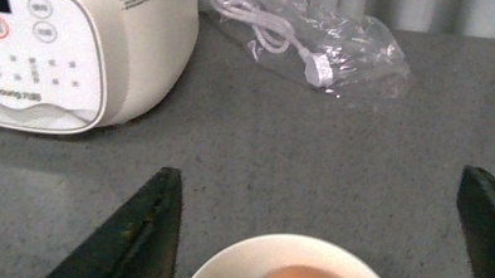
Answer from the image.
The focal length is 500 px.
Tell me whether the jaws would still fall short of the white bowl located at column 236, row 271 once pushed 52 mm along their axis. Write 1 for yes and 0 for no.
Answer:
1
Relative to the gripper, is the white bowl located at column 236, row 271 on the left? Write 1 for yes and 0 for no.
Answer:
1
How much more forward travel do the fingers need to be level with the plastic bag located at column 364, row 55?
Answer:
approx. 36.8 cm
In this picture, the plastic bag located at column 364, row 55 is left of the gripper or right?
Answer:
right
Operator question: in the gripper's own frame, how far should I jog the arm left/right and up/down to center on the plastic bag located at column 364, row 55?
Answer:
8.3 cm right; 17.1 cm down
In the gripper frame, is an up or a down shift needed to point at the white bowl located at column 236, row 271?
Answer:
down
